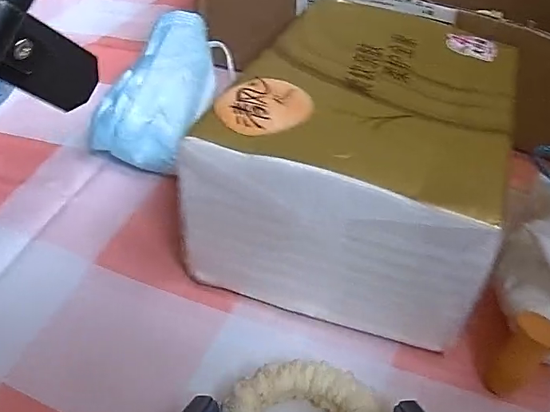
A grasp on the box near (343, 180) requires a jaw opening of about 9.1 cm.
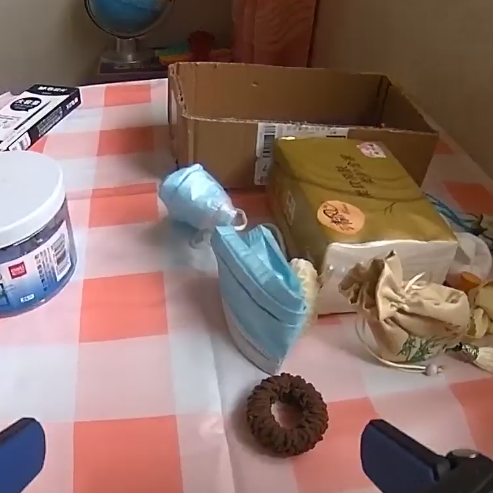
A grasp on the brown scrunchie near (286, 389) requires a jaw opening of about 4.3 cm.
